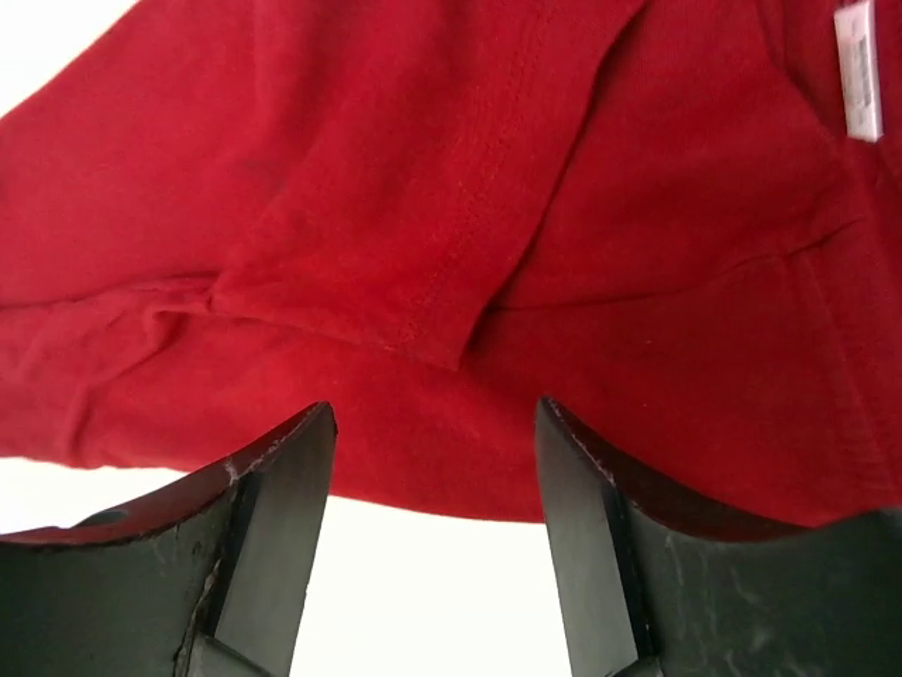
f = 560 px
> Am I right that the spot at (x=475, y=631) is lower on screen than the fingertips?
yes
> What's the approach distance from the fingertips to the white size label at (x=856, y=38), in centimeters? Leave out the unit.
3.7
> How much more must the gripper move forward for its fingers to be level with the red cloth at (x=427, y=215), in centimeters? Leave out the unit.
6.3
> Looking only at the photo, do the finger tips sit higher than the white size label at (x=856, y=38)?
no
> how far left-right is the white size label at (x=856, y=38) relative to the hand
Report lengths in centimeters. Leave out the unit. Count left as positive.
-8.7
